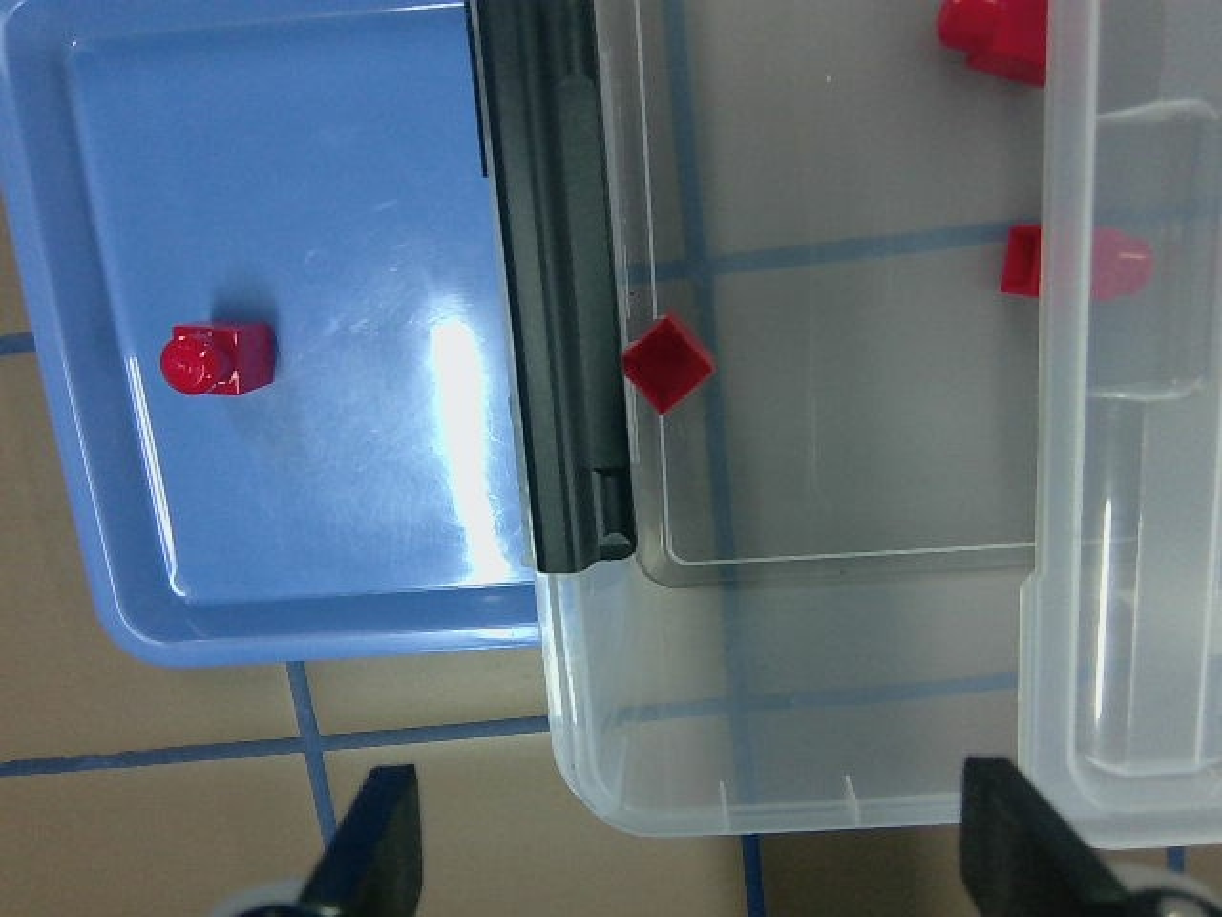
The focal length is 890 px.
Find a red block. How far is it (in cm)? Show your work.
Position in the image: (669, 363)
Edges: (643, 336), (691, 390)
Size in the image = sqrt((691 - 643)^2 + (390 - 336)^2) = 72 px
True size ≈ 3.1 cm
Distance = focal length * true size / size in the image = 890 * 3.1 / 72 = 38.3 cm
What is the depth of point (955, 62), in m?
0.401
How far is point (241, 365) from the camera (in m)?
0.409
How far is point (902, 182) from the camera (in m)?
0.414
